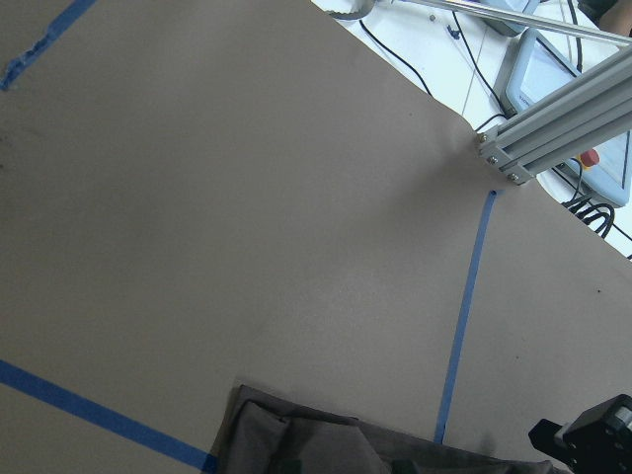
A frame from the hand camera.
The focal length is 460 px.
Q: Please estimate how far the surface at (312, 423) lies from the surface at (615, 294). [cm]
A: Roughly 43.9 centimetres.
Q: Compute the norm of the vector from the surface at (133, 286) to the surface at (124, 129). [cm]
A: Roughly 11.3 centimetres.
Q: How far away does the surface at (436, 48) sit from the point where this was shot? [cm]
A: Roughly 71.1 centimetres.
Q: I want to know how far the surface at (615, 294) is from the camera. [cm]
A: Roughly 55.7 centimetres.
